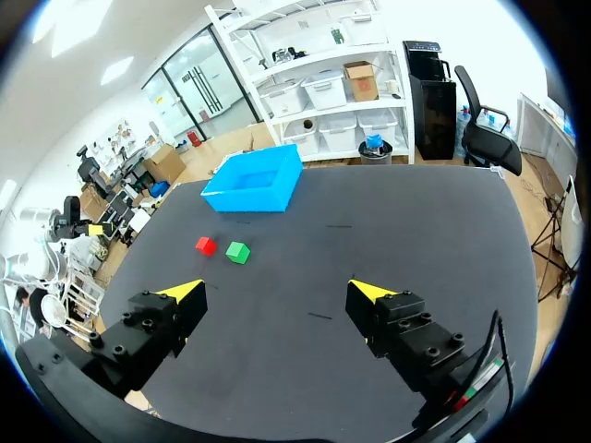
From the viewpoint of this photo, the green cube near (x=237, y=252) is 351 mm away.
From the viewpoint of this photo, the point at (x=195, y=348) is 265 mm away.
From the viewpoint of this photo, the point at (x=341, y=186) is 404 mm away.
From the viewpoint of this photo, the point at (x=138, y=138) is 3407 mm away.
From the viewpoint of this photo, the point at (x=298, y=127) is 1623 mm away.
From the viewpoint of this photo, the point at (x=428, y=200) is 292 mm away.
